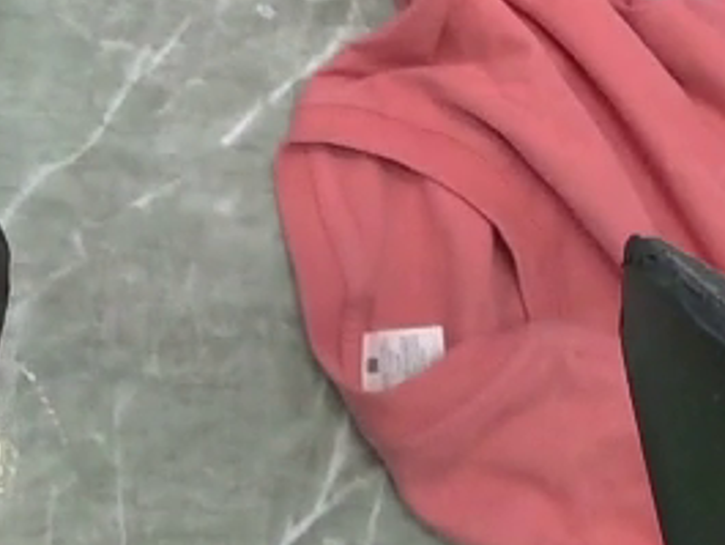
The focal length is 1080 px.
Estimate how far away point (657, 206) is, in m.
0.46
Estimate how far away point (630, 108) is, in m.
0.46
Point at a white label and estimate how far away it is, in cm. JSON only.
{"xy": [395, 354], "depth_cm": 40.4}
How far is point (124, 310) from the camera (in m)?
0.39
